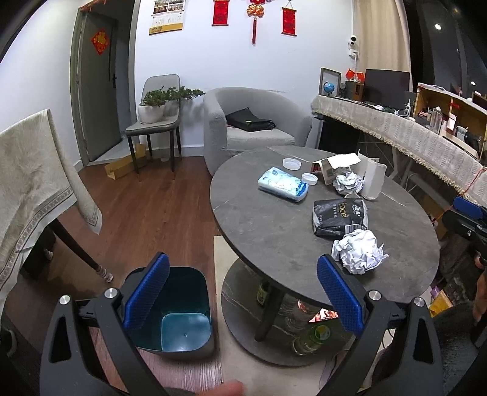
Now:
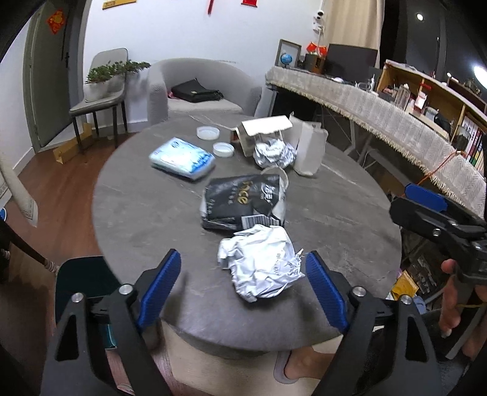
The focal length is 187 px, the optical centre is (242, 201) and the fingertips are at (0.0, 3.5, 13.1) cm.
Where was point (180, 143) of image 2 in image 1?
[278, 172]
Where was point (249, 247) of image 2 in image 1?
[355, 242]
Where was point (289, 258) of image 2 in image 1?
[378, 248]
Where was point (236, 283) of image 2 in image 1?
[350, 264]
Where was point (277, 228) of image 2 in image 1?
[368, 231]
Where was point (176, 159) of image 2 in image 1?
[282, 185]
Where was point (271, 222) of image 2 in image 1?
[362, 229]
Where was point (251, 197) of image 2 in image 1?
[348, 213]
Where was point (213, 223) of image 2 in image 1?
[325, 230]
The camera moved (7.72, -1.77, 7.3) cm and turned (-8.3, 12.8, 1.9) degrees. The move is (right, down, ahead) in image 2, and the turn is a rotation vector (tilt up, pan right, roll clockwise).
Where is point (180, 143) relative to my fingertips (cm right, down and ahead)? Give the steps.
In image 1: (278, 172)
Lens distortion: too large to triangulate
Depth by eye ~ 24.4 cm
Right of the camera ~ -8.6 cm
Down from the camera ~ -8.1 cm
Offset = (right, down, depth) - fingertips = (-8.6, -8.1, 24.4) - (0.0, 3.5, 13.1) = (-8.6, -11.6, 11.3) cm
Is that point where the fingertips would close? no
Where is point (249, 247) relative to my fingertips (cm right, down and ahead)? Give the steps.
In image 1: (355, 242)
Lens distortion: too large to triangulate
Depth by eye ~ 12.6 cm
Right of the camera = (x - centre x) * depth / focal length = (249 - 242) * 12.6 / 187 = 0.5 cm
Down from the camera = (y - centre y) * depth / focal length = (247 - 201) * 12.6 / 187 = 3.1 cm
Offset = (right, down, depth) - fingertips = (0.5, 3.1, 12.6) - (0.0, 3.5, 13.1) = (0.5, -0.4, -0.5) cm
Is that point where the fingertips would close? yes
